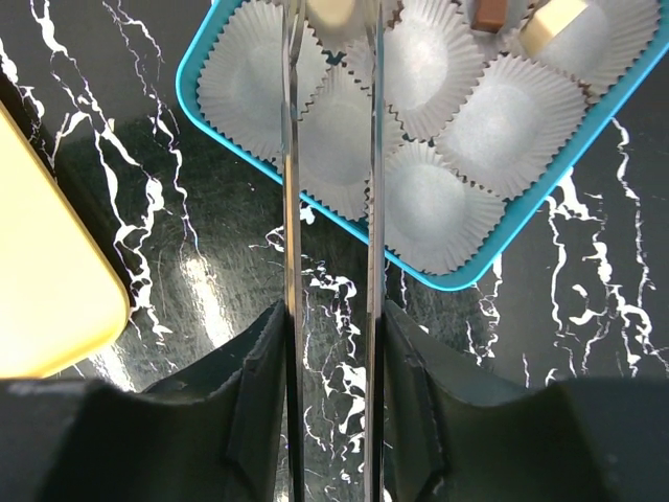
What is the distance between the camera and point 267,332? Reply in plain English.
The z-distance from the camera to point 267,332 is 110 mm.
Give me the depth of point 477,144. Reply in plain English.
Seen from the camera, point 477,144 lies at a depth of 245 mm.
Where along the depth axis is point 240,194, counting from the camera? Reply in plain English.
Point 240,194 appears at a camera distance of 263 mm.
